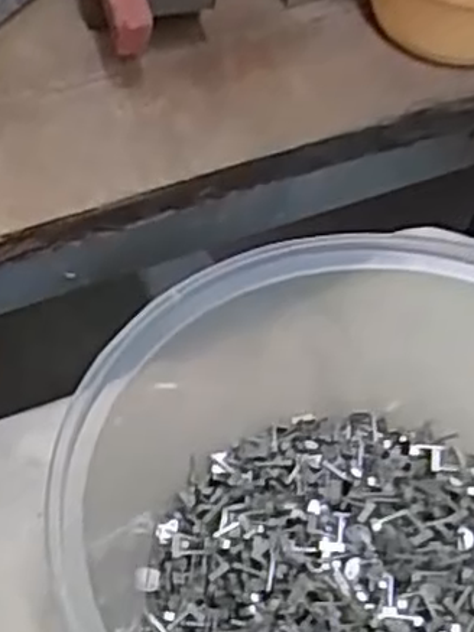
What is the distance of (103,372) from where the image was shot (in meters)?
0.20

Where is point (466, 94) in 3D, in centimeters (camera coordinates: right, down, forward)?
(7.3, -7.0, 33.1)

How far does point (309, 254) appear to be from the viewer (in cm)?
22.7

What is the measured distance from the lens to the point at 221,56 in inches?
13.09

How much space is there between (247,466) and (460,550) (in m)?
0.06

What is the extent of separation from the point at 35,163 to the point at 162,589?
0.14 m

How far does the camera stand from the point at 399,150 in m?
0.34

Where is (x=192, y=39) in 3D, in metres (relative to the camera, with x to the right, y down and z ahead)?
(-0.016, -0.092, 0.335)

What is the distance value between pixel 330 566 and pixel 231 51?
185 mm

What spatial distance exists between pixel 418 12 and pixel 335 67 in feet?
0.10

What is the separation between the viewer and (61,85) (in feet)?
1.05

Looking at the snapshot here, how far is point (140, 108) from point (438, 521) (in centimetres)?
16.4

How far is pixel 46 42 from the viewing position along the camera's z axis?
0.33 metres

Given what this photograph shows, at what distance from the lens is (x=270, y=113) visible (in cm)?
32.1

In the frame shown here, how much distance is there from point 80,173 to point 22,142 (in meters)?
0.03

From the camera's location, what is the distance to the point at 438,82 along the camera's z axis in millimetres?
331

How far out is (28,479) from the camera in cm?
26.2

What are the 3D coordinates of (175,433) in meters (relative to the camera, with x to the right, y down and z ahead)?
(-0.020, 0.037, 0.296)
